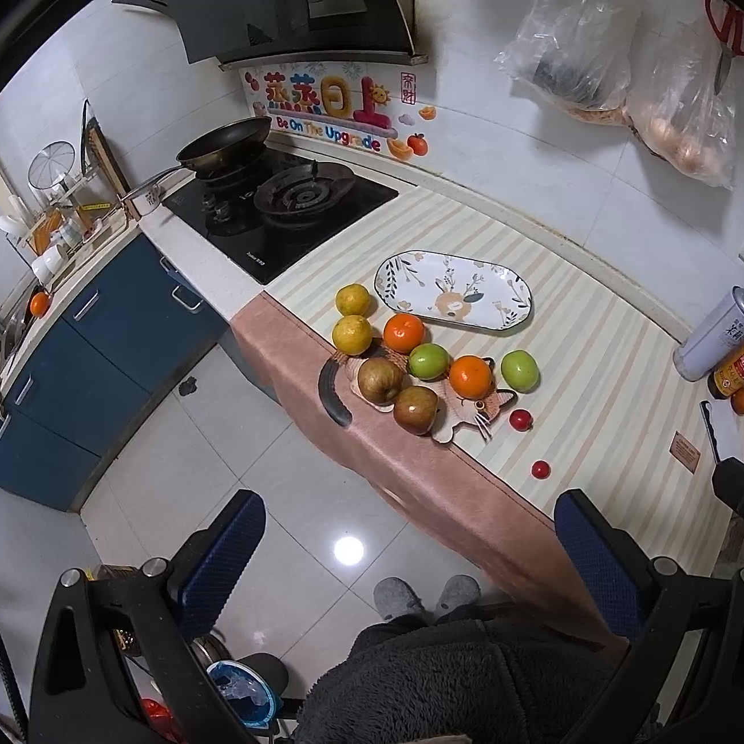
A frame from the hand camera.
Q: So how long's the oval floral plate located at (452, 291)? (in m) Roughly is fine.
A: I make the oval floral plate located at (452, 291) about 0.29 metres.
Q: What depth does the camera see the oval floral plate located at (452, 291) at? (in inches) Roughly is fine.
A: 24 inches, roughly.
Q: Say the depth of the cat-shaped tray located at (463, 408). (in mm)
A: I'd say 521 millimetres.
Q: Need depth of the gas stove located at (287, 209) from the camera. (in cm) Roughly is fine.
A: It's roughly 71 centimetres from the lens.
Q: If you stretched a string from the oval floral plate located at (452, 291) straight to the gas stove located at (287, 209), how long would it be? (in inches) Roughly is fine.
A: The distance is about 18 inches.
